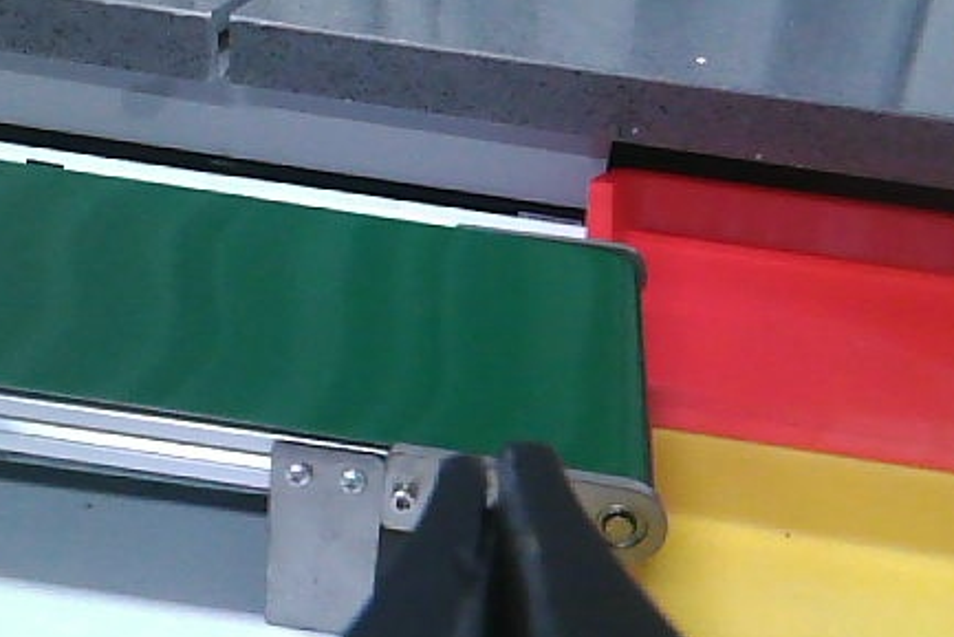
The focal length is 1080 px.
The end effector points straight at the yellow tray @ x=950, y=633 after shifting 6 inches to the right and 7 inches down.
Along the tool axis, the yellow tray sits beyond the tool tip by 8 inches.
